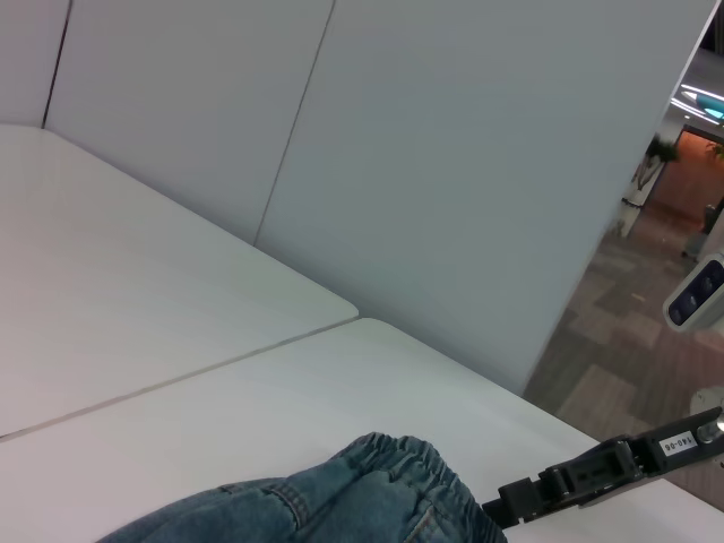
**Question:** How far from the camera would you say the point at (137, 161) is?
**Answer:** 96.6 cm.

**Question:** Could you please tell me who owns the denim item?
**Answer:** Sorry, the photo can't show that.

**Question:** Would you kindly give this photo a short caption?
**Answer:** Blue denim on a white tabletop

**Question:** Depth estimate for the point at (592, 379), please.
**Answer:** 314.2 cm.

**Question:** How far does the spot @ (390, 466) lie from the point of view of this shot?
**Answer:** 39.6 cm.

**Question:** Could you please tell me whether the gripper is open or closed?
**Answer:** Unclear; only part of it is visible.

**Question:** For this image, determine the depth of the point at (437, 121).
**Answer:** 77.4 cm.

